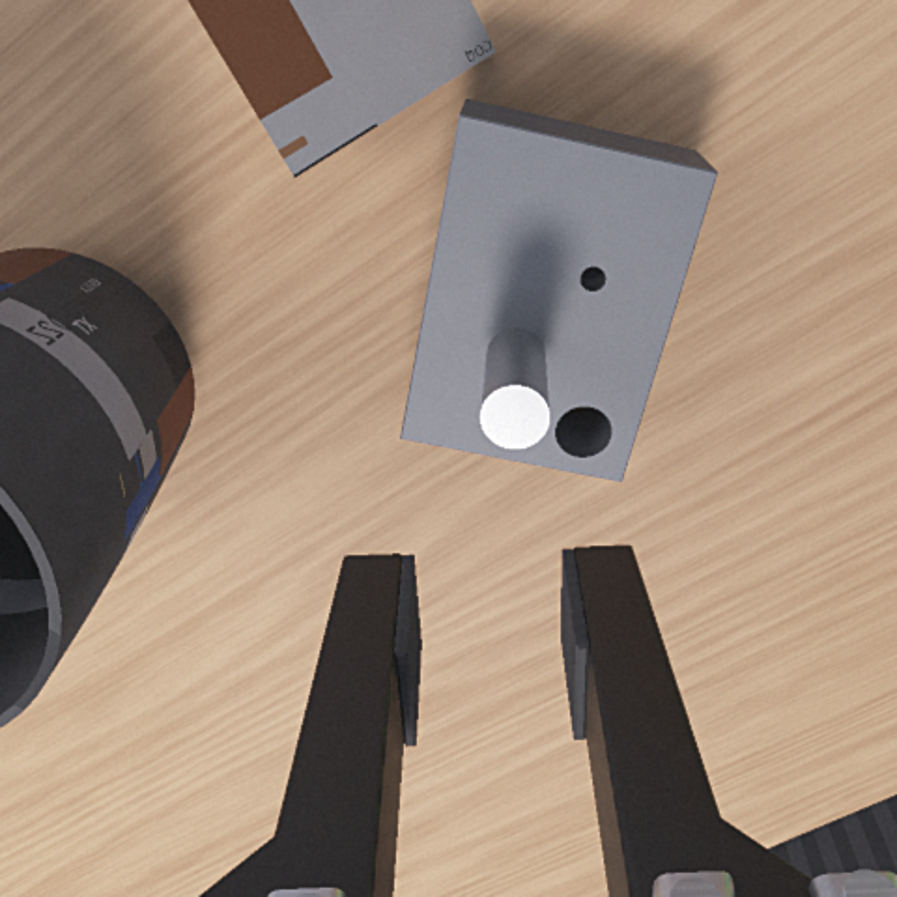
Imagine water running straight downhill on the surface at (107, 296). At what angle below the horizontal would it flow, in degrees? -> 85
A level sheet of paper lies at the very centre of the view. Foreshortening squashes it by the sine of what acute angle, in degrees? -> 63
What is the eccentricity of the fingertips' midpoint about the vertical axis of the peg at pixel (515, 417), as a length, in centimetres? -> 1.4
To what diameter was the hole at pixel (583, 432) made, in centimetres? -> 1.6
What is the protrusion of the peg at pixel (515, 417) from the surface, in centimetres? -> 3.9
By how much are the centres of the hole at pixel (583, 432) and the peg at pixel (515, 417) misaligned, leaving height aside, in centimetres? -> 2.9
